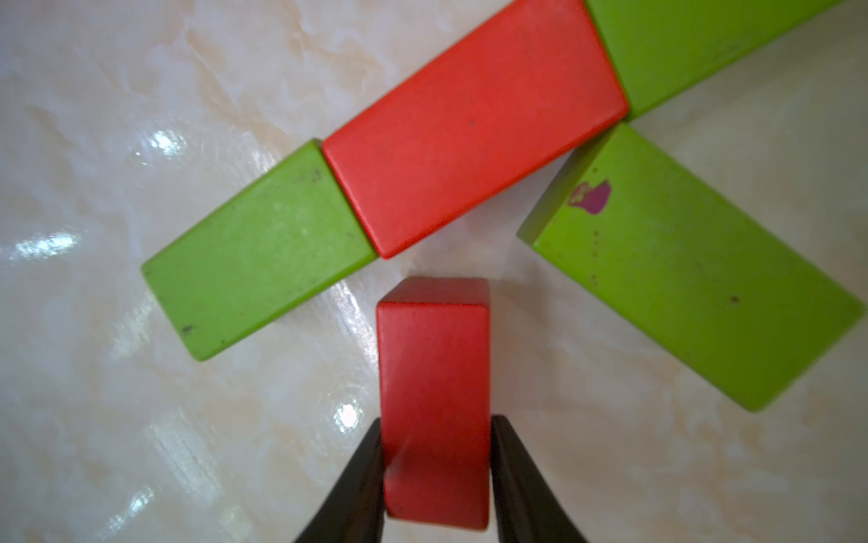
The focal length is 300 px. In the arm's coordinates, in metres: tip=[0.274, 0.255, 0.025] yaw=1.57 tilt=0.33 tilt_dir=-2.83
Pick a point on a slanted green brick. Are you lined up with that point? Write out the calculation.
Slanted green brick: pixel (690, 268)
Where the gripper would land: (437, 435)
Gap right in the picture ≈ 0.055 m
Gap up in the picture ≈ 0.054 m
Picture right, in the arm's axes = (cos(yaw), sin(yaw)) = (cos(1.57), sin(1.57)) = (0.001, 1.000)
Picture up, in the arm's axes = (-sin(yaw), cos(yaw)) = (-1.000, 0.001)
Move = gap right × picture right + gap up × picture up = 0.055 × (0.001, 1.000) + 0.054 × (-1.000, 0.001) = (-0.054, 0.055) m
Target = tip + move = (0.274, 0.255) + (-0.054, 0.055) = (0.220, 0.310) m
Distance to move = √((-0.054)² + 0.055²) = 0.077 m
Lined up (within 0.02 m)? 0.077 ≥ 0.02, so no
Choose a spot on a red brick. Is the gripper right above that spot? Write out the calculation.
Red brick: pixel (435, 376)
Where the gripper would land: (437, 435)
Gap right in the picture ≈ 0.001 m
Gap up in the picture ≈ 0.027 m
Picture right, in the arm's axes = (cos(yaw), sin(yaw)) = (cos(1.57), sin(1.57)) = (0.001, 1.000)
Picture up, in the arm's axes = (-sin(yaw), cos(yaw)) = (-1.000, 0.001)
Move = gap right × picture right + gap up × picture up = 0.001 × (0.001, 1.000) + 0.027 × (-1.000, 0.001) = (-0.027, 0.001) m
Target = tip + move = (0.274, 0.255) + (-0.027, 0.001) = (0.247, 0.256) m
Distance to move = √((-0.027)² + 0.001²) = 0.027 m
Lined up (within 0.02 m)? 0.027 ≥ 0.02, so no
